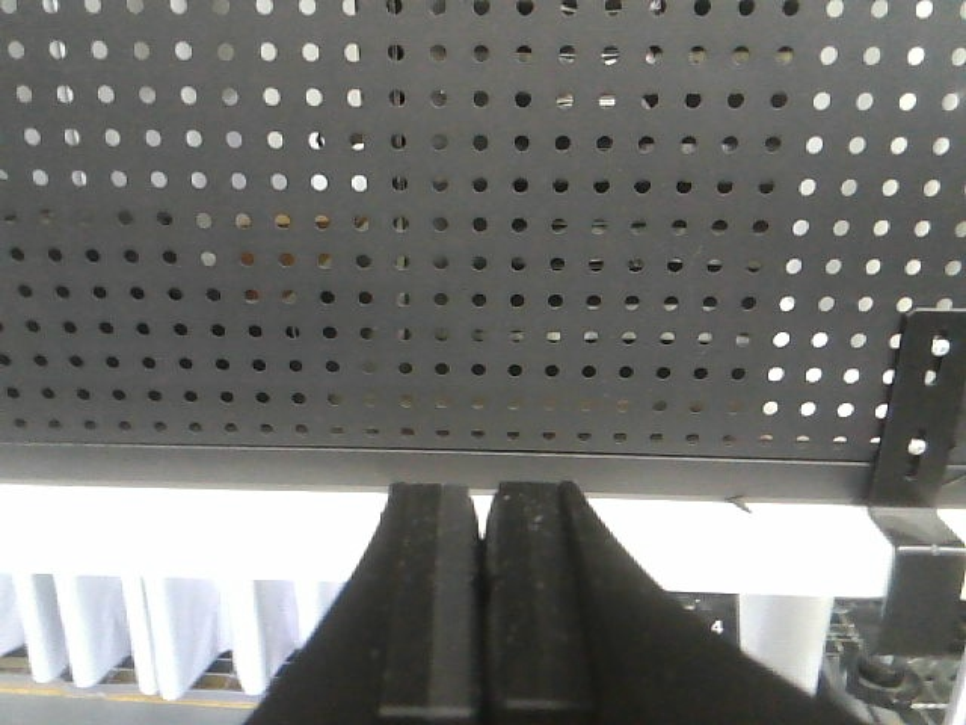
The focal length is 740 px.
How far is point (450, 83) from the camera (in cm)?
28.2
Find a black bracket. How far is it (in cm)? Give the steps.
Pixel: (921, 607)
Opposite edges: (916, 310), (916, 654)
Size in the image = 654 − 310 = 344 px
Real size ≈ 14.7 cm
Depth = focal length × real size ÷ size in the image = 740 × 14.7 ÷ 344 = 31.6 cm
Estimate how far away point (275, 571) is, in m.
0.325
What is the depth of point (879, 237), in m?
0.294
